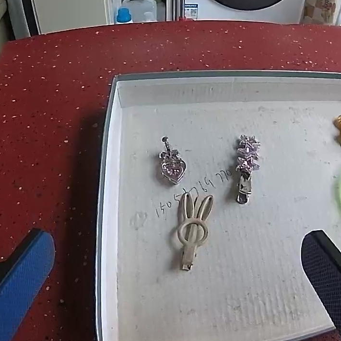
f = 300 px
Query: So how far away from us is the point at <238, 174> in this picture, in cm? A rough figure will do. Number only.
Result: 22
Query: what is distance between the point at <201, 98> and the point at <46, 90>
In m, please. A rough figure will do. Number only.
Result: 0.16
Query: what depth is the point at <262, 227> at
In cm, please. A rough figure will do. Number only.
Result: 19
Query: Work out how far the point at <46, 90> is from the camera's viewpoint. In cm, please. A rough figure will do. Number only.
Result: 29
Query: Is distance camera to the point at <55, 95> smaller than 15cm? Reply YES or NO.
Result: NO
